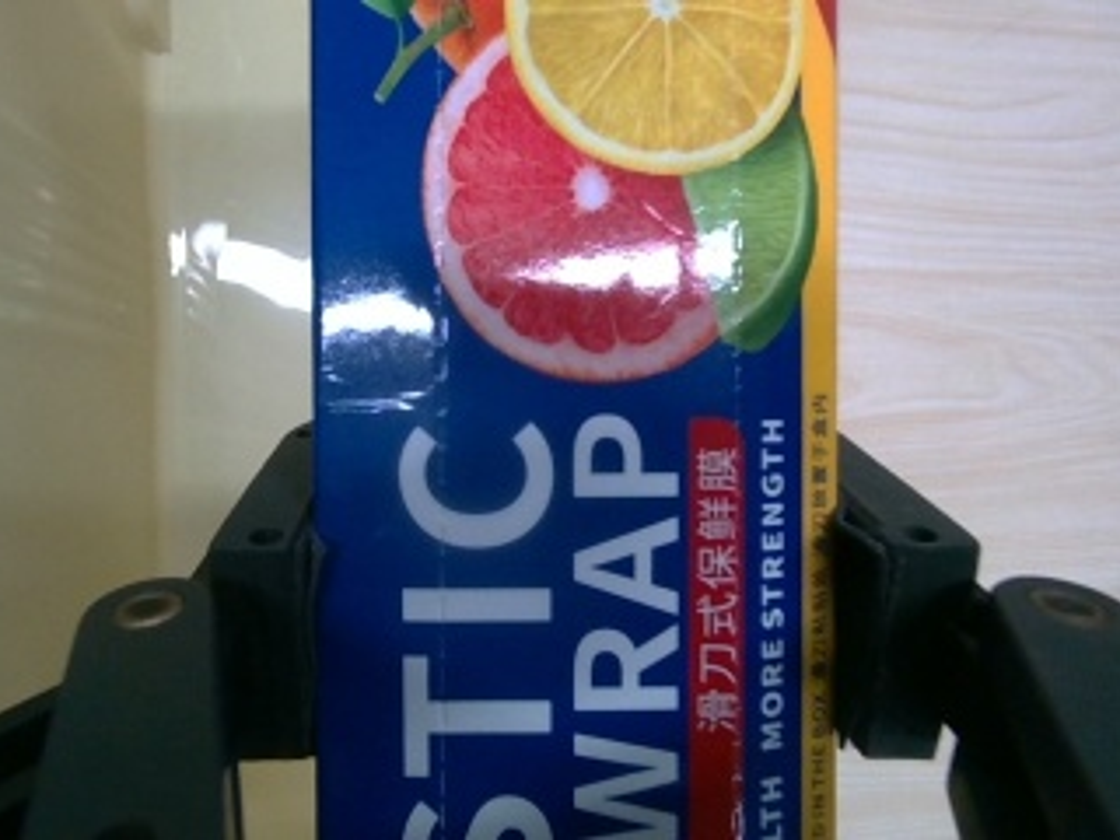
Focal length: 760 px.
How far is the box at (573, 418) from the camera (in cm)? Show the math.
Physical size ≈ 5.4 cm
Endpoints: (316, 418), (834, 418)
Size in pixels = 834 − 316 = 518 px
Depth = focal length × physical size / size in pixels = 760 × 5.4 / 518 = 7.9 cm
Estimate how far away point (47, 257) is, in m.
0.197
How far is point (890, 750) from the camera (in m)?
0.076
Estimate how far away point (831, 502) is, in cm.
7.9
